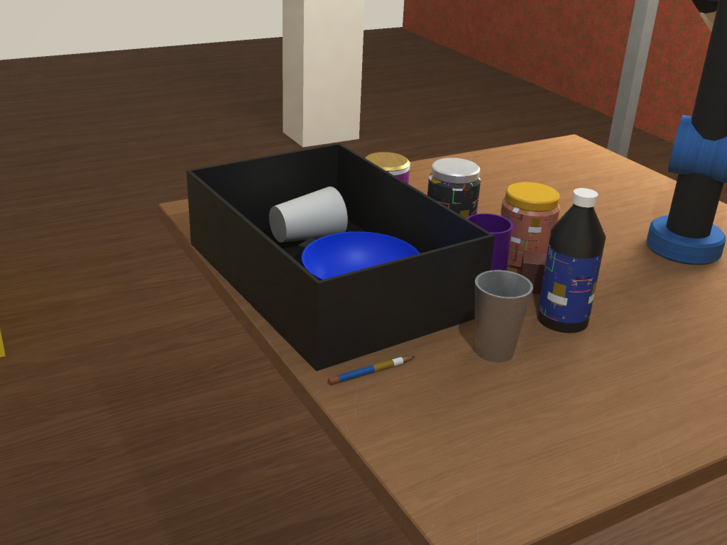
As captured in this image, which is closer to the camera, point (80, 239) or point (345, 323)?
point (345, 323)

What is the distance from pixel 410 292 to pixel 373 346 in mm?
81

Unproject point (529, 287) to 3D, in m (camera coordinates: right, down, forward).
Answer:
(0.199, 0.018, 1.001)

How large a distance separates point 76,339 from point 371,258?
149.1 centimetres

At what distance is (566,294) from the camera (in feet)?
3.507

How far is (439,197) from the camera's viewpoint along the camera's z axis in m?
1.220

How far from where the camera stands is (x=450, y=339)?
3.507 feet

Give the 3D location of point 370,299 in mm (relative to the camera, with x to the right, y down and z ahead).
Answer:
(8, 32, 994)

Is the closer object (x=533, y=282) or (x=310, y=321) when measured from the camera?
(x=310, y=321)

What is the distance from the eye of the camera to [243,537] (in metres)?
1.788

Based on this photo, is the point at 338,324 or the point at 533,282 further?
the point at 533,282

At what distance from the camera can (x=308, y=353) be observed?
100.2 centimetres

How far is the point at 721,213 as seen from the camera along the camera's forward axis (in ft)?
4.785

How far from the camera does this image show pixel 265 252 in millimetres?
1041

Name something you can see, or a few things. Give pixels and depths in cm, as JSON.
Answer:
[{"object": "cup", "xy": [500, 313], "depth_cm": 98.6}]

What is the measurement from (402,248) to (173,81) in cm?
386.8

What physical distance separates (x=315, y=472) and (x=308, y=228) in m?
0.908

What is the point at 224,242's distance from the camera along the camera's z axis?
1.151 metres
